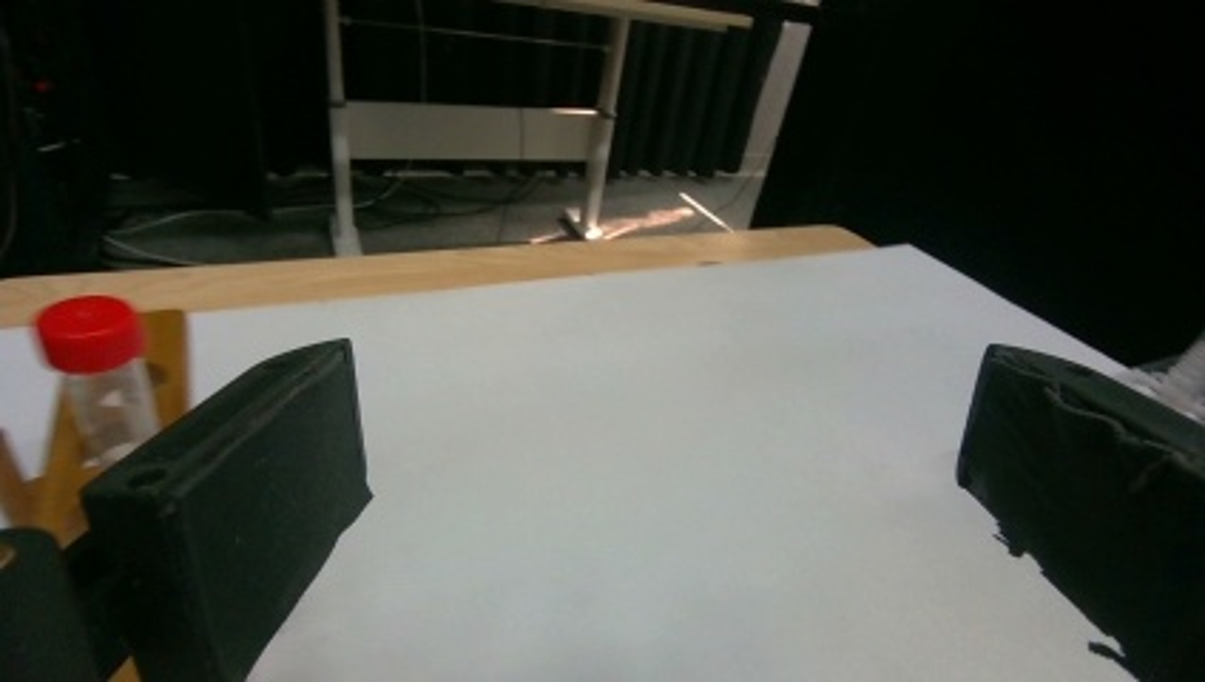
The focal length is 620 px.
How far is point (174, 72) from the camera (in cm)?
142.4
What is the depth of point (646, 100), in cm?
235.3
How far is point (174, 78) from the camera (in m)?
1.434
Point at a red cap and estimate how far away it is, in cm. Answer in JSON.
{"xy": [89, 328], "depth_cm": 14.9}
